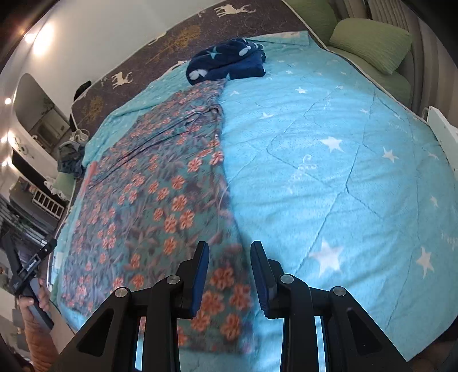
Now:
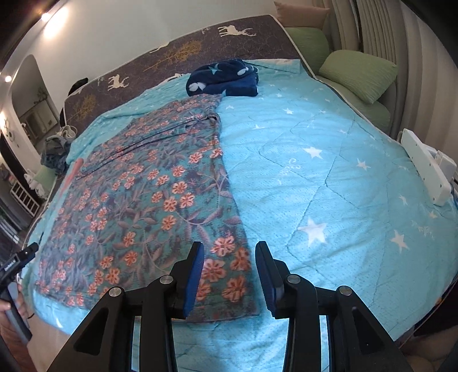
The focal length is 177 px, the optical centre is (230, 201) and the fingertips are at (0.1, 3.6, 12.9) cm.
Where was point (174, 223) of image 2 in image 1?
[174, 247]
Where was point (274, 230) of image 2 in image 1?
[280, 259]
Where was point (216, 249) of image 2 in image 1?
[215, 280]
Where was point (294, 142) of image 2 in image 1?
[309, 131]
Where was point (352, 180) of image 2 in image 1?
[378, 180]
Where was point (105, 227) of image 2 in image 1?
[115, 246]
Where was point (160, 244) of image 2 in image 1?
[163, 269]
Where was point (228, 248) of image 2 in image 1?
[227, 281]
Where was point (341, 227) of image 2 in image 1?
[361, 249]
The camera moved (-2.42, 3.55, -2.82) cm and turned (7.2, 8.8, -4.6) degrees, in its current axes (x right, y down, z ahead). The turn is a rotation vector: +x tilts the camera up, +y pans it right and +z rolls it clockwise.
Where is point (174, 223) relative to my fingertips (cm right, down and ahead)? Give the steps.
Same point in image 1: (174, 247)
Lens distortion: small
With the camera's turn undone = (174, 247) rotated by (-7.2, -8.8, 4.6) degrees = (134, 269)
Disparity in y = 269 - 223 = 46 px
Pixels from centre = 269 - 201 = 68 px
Depth = (focal length * move down - pixels from centre * move ahead) / disparity = (177 * 3.55 - 68 * (-2.82)) / 46 = (628.35 - (-191.76)) / 46 = 820.11 / 46 = 17.8 cm
Right of the camera ≈ -5.8 cm
Down from the camera ≈ 2.3 cm
Offset = (right, down, depth) - fingertips = (-5.8, 2.3, 17.8) - (0.1, 3.6, 12.9) = (-5.9, -1.3, 4.9) cm
Would the fingertips close on that exact spot? no
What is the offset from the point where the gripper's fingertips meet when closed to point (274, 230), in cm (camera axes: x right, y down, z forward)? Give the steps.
Same point in image 1: (280, 259)
Lens distortion: small
With the camera's turn undone = (280, 259) rotated by (-7.2, -8.8, 4.6) degrees = (248, 286)
Disparity in y = 286 - 230 = 56 px
Pixels from centre = 286 - 201 = 85 px
Depth = (focal length * move down - pixels from centre * move ahead) / disparity = (177 * 3.55 - 85 * (-2.82)) / 56 = (628.35 - (-239.7)) / 56 = 868.05 / 56 = 15.5 cm
Right of the camera ≈ 4.0 cm
Down from the camera ≈ 2.6 cm
Offset = (right, down, depth) - fingertips = (4.0, 2.6, 15.5) - (0.1, 3.6, 12.9) = (3.9, -1.0, 2.6) cm
Would the fingertips close on that exact spot? no
